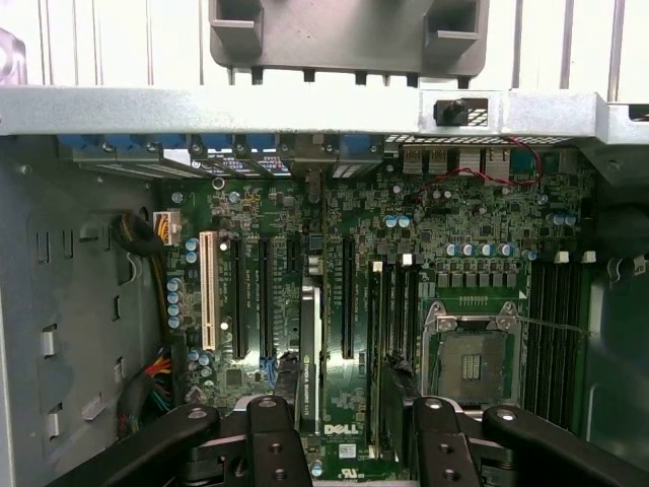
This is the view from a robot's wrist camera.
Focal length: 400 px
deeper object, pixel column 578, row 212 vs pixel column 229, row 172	pixel column 578, row 212
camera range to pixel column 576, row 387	0.310m
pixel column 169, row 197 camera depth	0.292m
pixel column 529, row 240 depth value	0.299m
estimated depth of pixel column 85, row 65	0.302m
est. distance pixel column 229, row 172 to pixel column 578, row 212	0.258m
